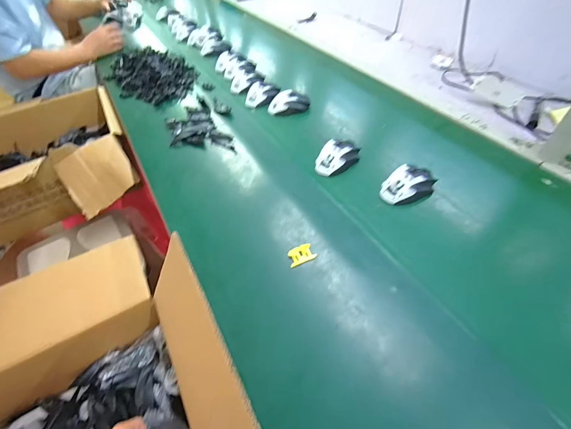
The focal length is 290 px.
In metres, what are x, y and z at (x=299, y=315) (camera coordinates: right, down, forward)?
(0.021, 0.156, 0.453)

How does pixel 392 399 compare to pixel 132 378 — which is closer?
pixel 392 399

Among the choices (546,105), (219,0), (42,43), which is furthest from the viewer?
(219,0)

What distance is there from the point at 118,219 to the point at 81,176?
0.17m

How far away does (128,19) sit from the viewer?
1367 mm

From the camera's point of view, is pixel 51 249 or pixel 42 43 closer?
pixel 51 249

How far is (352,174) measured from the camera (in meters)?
0.62

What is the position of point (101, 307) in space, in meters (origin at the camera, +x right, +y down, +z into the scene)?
(-0.364, 0.185, 0.580)

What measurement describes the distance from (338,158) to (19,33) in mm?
1158

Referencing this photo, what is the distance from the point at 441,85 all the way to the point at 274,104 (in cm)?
46.9

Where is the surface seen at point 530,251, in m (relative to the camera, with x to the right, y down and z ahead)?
(0.731, 0.110, 0.871)

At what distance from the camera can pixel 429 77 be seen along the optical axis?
85.4cm

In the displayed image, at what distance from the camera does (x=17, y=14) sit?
3.160 ft

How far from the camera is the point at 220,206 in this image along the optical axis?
0.60 metres

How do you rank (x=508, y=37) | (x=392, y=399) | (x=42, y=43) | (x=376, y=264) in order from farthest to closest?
(x=42, y=43) → (x=508, y=37) → (x=376, y=264) → (x=392, y=399)

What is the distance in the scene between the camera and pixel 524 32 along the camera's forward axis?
752 millimetres

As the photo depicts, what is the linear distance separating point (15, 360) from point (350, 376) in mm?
578

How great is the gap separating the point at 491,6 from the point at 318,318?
953mm

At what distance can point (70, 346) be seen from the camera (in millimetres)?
555

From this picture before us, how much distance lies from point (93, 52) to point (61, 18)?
41.1 cm

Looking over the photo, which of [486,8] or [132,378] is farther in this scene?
[486,8]

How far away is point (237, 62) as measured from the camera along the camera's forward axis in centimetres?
94.9

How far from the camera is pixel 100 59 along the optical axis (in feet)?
3.76
